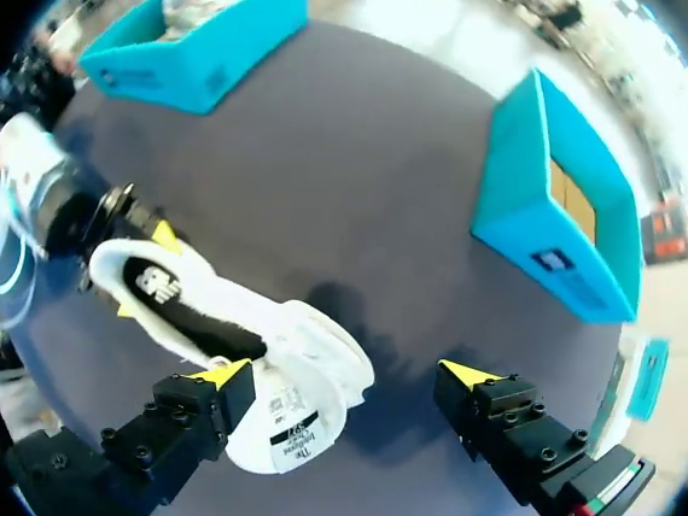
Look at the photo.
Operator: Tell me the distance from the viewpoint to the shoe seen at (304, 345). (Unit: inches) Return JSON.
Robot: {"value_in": 8.3}
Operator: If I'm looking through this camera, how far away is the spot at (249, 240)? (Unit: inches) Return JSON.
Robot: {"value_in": 10.8}
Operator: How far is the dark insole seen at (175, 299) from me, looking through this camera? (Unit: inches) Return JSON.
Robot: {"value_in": 9.6}
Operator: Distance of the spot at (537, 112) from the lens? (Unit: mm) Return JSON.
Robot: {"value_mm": 211}
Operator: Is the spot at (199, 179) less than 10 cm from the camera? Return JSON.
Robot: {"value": false}
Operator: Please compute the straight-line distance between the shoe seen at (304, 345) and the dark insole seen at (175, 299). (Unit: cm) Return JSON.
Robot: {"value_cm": 16.6}
